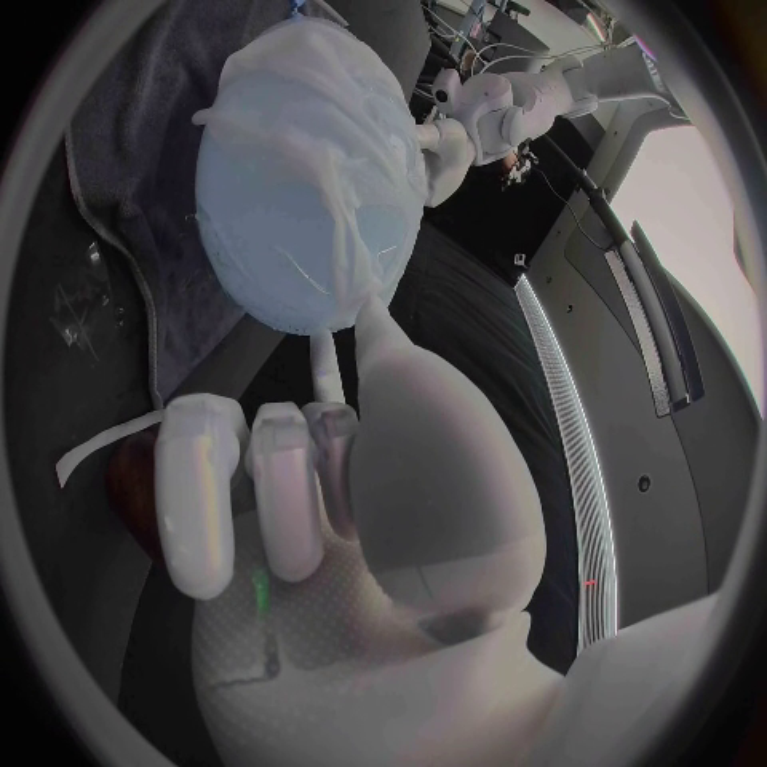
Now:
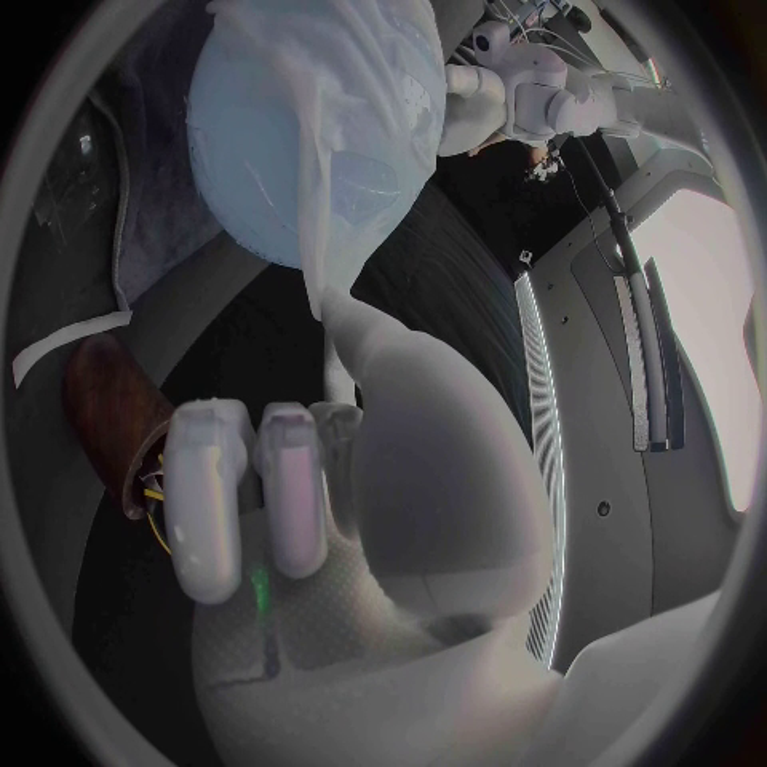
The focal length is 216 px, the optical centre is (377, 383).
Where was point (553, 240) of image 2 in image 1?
[542, 234]
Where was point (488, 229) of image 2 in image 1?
[478, 245]
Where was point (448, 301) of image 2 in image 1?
[453, 327]
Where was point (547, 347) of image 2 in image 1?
[557, 340]
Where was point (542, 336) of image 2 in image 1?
[551, 331]
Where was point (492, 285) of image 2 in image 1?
[493, 297]
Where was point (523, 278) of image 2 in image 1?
[521, 281]
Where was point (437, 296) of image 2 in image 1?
[442, 326]
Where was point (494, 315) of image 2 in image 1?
[500, 327]
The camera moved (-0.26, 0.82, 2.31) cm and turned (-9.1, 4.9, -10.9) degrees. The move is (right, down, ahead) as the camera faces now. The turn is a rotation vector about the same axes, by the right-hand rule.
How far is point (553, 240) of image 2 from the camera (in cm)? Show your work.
Match in image 1: (542, 234)
Lens distortion: too large to triangulate
Depth by eye ≈ 179.2 cm
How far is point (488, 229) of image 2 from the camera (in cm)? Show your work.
Match in image 1: (478, 245)
Lens distortion: too large to triangulate
Depth by eye ≈ 210.7 cm
